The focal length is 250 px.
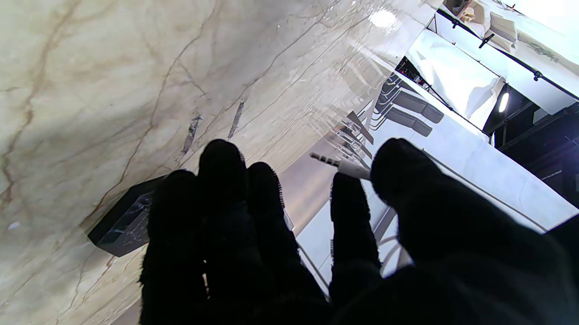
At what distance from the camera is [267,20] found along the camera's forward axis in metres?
0.176

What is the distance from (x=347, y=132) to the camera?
91.6cm

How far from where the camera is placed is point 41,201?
0.441 ft

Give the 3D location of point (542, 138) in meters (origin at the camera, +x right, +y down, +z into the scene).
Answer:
(3.966, -0.373, 3.807)

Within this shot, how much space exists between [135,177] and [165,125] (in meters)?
0.049

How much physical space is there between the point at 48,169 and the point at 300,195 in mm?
556

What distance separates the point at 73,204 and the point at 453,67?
4.736 meters

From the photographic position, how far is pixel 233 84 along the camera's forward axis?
199mm

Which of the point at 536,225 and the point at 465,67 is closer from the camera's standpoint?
the point at 536,225

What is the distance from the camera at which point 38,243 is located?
0.501ft

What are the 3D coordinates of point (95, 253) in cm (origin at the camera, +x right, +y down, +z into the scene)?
(-16.8, 7.8, 21.1)

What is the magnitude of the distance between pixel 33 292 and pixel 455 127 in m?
1.375

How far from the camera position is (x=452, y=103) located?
3677mm

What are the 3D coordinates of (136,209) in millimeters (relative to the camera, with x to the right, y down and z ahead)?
(-118, 36, 190)

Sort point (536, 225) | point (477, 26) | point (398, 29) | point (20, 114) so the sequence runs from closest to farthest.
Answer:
1. point (20, 114)
2. point (398, 29)
3. point (536, 225)
4. point (477, 26)

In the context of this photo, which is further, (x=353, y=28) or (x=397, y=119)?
(x=397, y=119)

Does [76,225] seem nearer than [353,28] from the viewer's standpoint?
Yes

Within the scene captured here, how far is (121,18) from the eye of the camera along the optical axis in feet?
0.341

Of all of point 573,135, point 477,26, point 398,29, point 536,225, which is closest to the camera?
point 398,29

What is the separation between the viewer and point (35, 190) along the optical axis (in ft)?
0.416

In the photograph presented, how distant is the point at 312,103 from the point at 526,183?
3.886 feet

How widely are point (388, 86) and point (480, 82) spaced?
379.7 centimetres

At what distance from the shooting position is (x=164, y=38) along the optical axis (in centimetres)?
12.6
